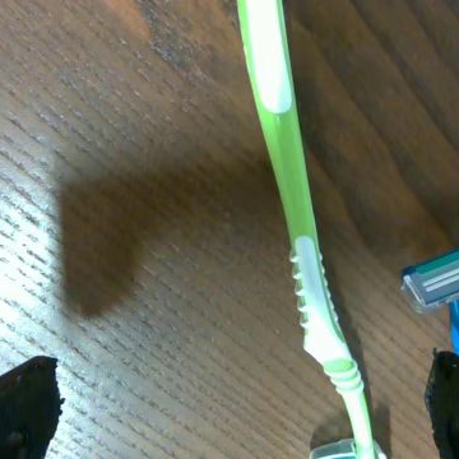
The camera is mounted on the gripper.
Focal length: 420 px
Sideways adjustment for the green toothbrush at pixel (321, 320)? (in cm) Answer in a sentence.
For the fingers to line up with the green toothbrush at pixel (321, 320), the hand should shift 2.6 centimetres to the right.
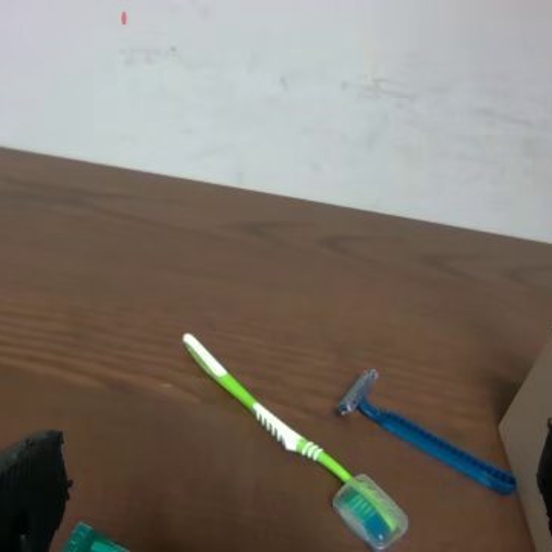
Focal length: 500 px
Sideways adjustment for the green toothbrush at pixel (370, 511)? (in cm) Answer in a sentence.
For the fingers to line up with the green toothbrush at pixel (370, 511), the hand should shift 4.0 centimetres to the right.
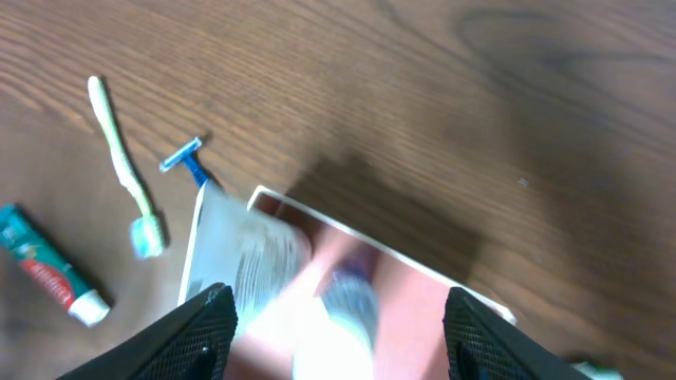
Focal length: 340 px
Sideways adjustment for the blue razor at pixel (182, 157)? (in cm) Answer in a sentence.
For the fingers to line up with the blue razor at pixel (182, 157), the hand should shift 14.8 centimetres to the left.
